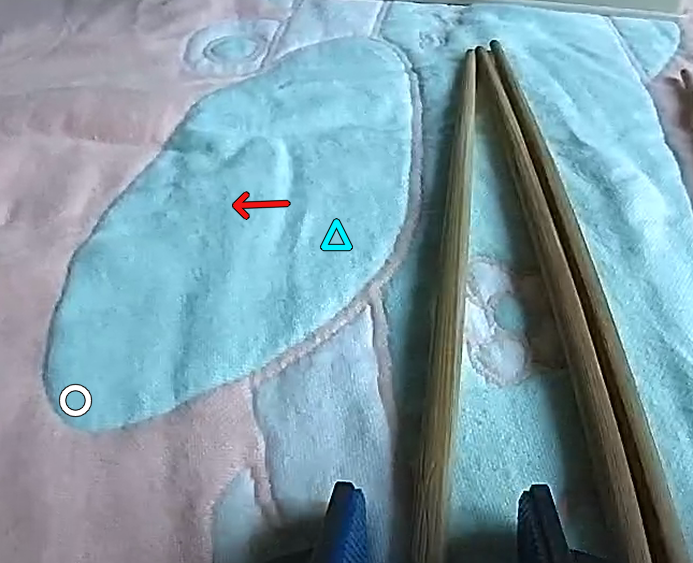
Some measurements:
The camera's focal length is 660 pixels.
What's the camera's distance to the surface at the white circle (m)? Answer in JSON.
{"estimate_m": 0.147}
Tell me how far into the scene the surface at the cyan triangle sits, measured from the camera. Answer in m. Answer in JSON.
{"estimate_m": 0.185}
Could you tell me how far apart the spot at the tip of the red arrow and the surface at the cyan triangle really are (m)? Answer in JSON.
{"estimate_m": 0.033}
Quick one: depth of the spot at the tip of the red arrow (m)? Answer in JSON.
{"estimate_m": 0.193}
